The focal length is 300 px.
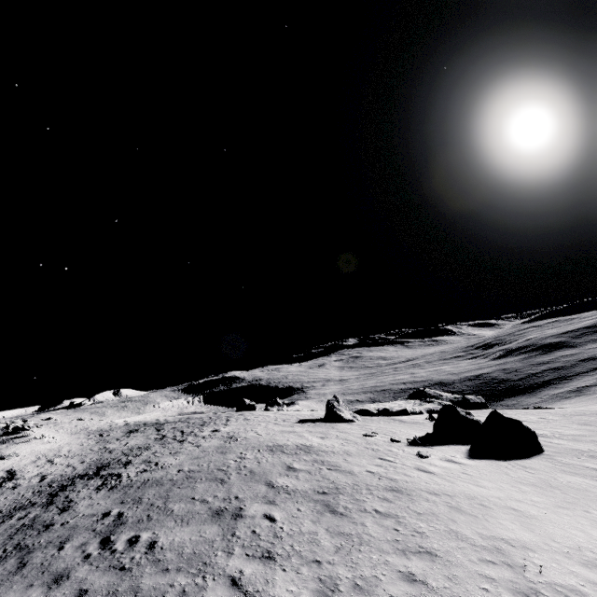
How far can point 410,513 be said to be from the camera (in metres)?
9.62

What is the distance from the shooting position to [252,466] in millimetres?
15656

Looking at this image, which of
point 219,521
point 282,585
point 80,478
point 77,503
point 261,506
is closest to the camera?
point 282,585

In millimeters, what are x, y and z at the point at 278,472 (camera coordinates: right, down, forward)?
(-968, 8396, 14406)

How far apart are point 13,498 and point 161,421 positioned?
25566 mm

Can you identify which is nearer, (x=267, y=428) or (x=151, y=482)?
(x=151, y=482)

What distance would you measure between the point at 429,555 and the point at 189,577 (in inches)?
240

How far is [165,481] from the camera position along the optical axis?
1554 cm

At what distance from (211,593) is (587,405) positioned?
3332 inches

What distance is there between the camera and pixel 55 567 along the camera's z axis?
9.22 metres

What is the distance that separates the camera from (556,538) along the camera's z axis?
27.2ft

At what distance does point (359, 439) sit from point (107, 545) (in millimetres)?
15198

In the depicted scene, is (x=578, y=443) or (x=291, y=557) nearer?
(x=291, y=557)

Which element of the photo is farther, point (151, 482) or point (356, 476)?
point (151, 482)

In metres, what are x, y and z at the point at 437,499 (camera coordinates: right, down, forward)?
(4.95, 7.18, 10.66)

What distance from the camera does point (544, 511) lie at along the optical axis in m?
10.1

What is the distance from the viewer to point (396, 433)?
24.0 meters

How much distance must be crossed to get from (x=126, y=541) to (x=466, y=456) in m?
17.1

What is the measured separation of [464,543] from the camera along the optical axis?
26.0 feet

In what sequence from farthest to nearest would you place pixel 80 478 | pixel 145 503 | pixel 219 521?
1. pixel 80 478
2. pixel 145 503
3. pixel 219 521

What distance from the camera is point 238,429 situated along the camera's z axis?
26.5 metres

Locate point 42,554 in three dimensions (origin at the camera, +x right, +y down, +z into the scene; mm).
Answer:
(-8793, 8793, 10250)

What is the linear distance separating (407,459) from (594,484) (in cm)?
778
